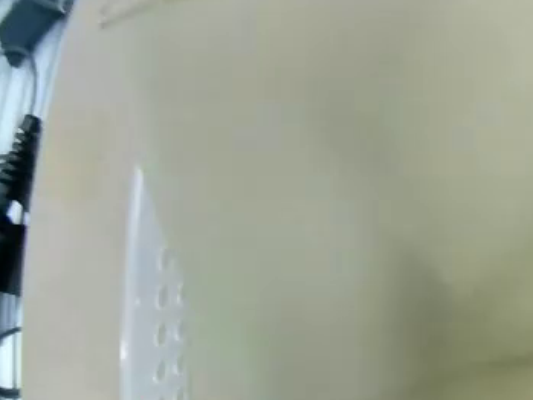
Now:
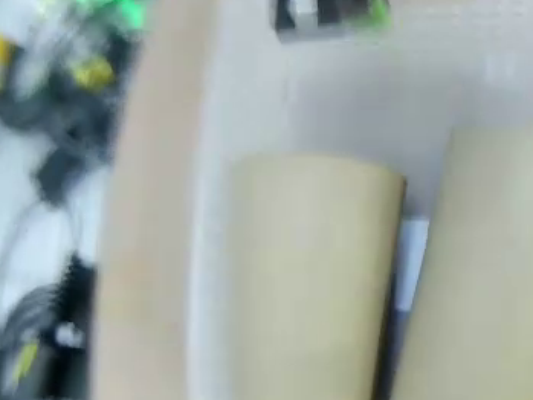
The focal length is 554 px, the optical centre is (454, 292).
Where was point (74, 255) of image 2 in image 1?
[29, 119]
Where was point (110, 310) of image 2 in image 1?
[46, 187]
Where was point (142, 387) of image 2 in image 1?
[78, 289]
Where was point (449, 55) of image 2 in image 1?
out of view
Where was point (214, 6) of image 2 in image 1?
out of view
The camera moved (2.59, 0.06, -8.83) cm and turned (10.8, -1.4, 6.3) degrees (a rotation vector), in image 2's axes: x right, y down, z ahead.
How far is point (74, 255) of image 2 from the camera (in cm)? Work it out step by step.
Match in image 1: (29, 119)
Lens distortion: too large to triangulate
Estimated depth ~ 45.6 cm
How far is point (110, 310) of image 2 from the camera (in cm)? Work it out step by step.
Match in image 1: (46, 187)
Lens distortion: too large to triangulate
Estimated depth ~ 32.0 cm
